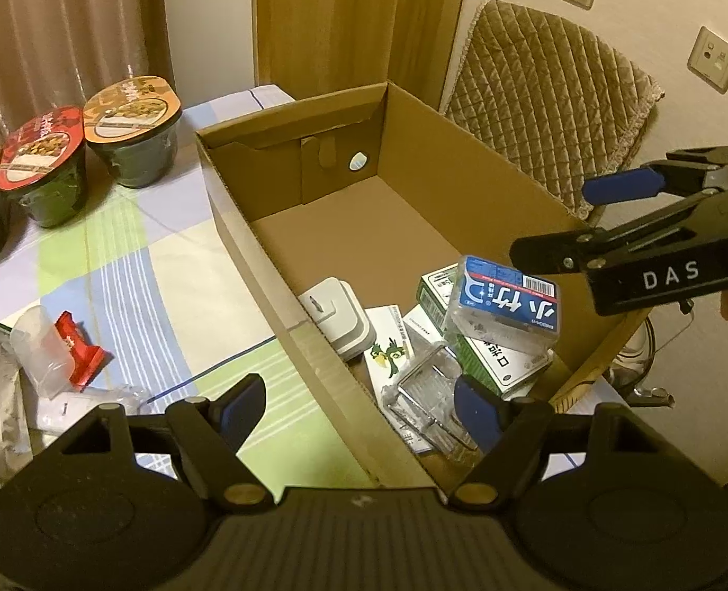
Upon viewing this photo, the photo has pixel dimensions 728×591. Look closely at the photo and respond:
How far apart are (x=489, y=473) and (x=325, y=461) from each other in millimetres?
222

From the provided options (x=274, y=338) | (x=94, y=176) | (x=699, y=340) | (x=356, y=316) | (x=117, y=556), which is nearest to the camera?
(x=117, y=556)

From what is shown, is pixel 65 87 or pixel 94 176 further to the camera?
pixel 65 87

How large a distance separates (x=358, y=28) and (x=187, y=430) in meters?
0.74

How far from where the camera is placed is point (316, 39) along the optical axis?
58.1 cm

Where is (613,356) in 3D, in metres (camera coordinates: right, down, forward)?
(0.139, 0.035, 0.188)

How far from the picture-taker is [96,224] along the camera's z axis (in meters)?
0.38

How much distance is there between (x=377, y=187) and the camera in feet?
1.46

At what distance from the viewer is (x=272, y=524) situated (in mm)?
53

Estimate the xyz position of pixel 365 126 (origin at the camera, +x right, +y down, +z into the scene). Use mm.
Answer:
(1, -176, 385)

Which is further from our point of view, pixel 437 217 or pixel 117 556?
pixel 437 217

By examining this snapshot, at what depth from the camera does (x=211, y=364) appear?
301 mm

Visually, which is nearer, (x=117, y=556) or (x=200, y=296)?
(x=117, y=556)

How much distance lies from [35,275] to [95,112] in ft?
0.71

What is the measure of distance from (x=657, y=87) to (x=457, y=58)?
0.48 meters

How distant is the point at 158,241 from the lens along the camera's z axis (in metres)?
0.37

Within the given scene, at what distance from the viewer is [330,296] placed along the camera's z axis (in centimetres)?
29.1

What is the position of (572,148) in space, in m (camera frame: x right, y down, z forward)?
(0.373, -0.261, 0.602)

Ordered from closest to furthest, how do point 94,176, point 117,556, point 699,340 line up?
point 117,556, point 94,176, point 699,340

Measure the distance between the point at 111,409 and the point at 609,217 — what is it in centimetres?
83.7

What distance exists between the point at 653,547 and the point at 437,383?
235 mm

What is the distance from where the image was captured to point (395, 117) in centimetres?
37.6

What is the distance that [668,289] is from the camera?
0.10 meters
